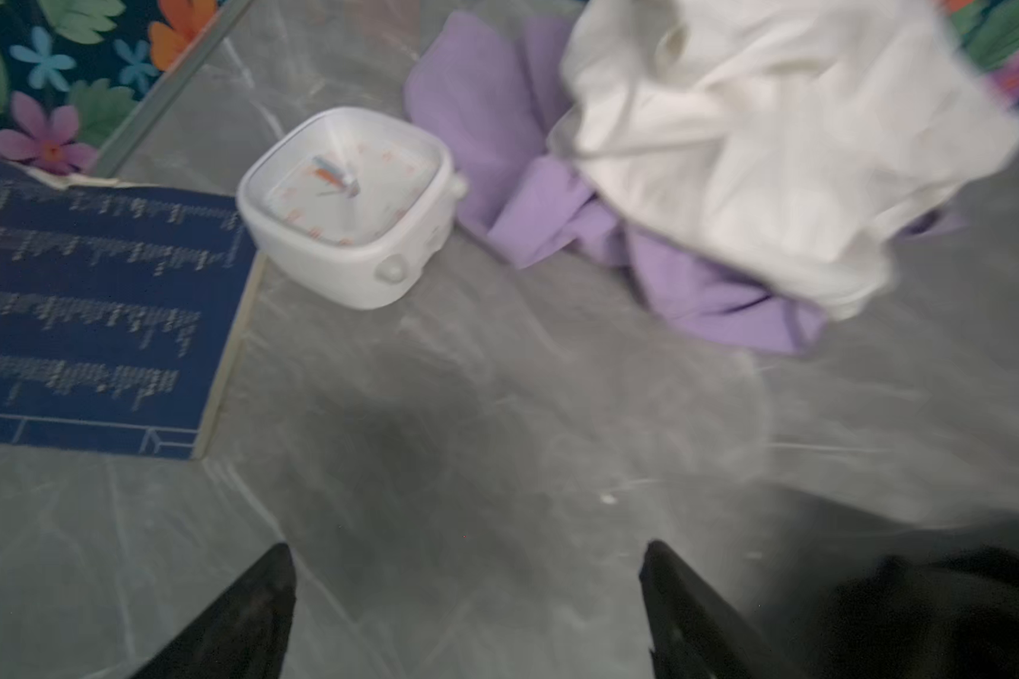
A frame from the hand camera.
Excluding the object nearer the left edge of the view, which one remains, the dark blue card near column 67, row 312 or the white square clock?
the white square clock

Which direction, left or right as seen in the image, should the white square clock be nudged to get it closer to the dark blue card near column 67, row 312?
left

Suppose the wrist-camera picture is spun 180 degrees. Of the white square clock or the dark blue card near column 67, row 312, which ends up closer to the image's bottom?
the white square clock

